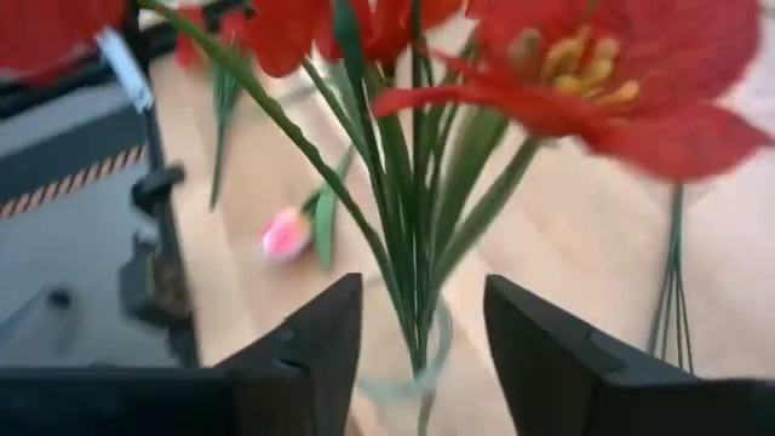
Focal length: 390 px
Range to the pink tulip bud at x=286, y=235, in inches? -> About 12.5 in.
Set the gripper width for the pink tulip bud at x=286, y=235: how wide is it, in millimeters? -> About 34 mm.
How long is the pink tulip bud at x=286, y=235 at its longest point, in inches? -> About 1.9 in.
